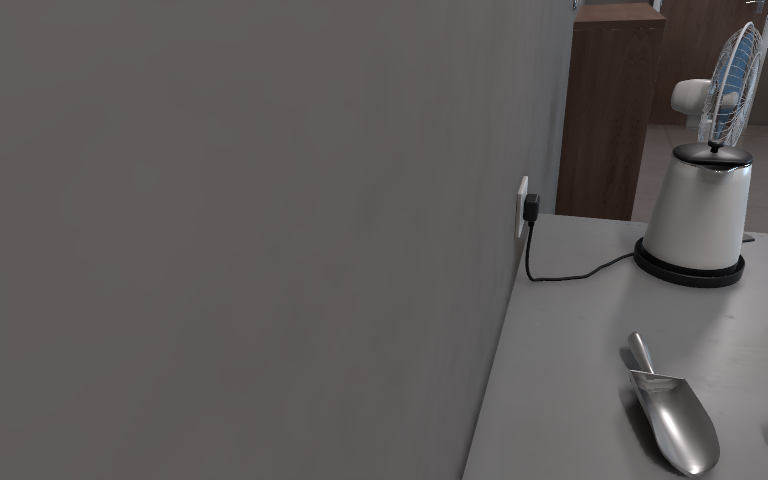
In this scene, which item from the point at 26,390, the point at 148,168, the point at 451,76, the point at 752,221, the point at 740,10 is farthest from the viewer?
the point at 740,10

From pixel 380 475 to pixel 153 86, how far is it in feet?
0.832

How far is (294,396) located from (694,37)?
5.259 m

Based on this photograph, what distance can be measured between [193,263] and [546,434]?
2.016 ft

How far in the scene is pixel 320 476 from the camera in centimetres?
21.3

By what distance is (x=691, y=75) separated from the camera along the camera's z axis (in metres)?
4.481

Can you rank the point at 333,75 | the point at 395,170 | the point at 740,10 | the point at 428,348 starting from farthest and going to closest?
the point at 740,10 > the point at 428,348 > the point at 395,170 > the point at 333,75

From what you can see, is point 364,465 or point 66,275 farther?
point 364,465

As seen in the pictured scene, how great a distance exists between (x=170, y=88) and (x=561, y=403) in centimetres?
68.1

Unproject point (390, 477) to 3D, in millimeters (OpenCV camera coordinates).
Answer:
(4, 145, 313)

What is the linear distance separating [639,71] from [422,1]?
2.528 meters

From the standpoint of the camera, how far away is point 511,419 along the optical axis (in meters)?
0.660

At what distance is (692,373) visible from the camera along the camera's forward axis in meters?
0.714

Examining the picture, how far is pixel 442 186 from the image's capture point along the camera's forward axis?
1.169ft

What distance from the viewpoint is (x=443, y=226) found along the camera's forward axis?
0.372 meters

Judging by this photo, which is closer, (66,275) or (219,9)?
(66,275)

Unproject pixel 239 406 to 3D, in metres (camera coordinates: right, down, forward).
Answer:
(-0.043, 0.049, 0.151)

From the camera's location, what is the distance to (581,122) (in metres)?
2.595

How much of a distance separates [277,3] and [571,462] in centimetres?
61.1

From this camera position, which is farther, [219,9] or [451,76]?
[451,76]

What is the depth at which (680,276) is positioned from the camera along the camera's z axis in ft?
2.948

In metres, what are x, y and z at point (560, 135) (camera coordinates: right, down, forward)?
(0.847, -0.502, 2.457)

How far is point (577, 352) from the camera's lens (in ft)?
2.517
